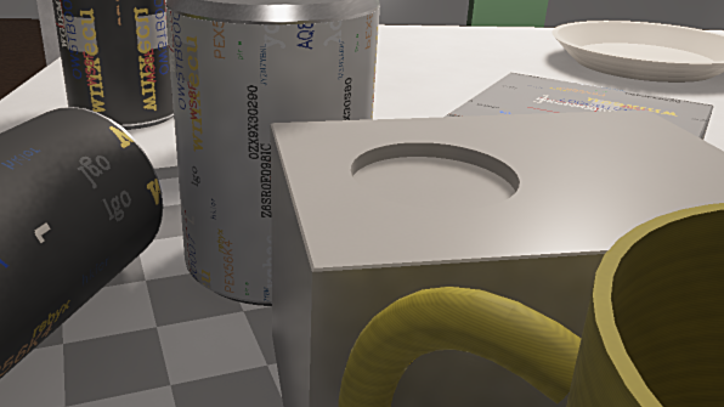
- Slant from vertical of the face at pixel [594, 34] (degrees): 48
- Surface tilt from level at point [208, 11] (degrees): 47
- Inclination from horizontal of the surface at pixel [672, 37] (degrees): 42
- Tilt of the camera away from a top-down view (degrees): 64
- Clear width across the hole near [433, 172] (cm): 4.2
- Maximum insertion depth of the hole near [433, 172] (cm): 0.4
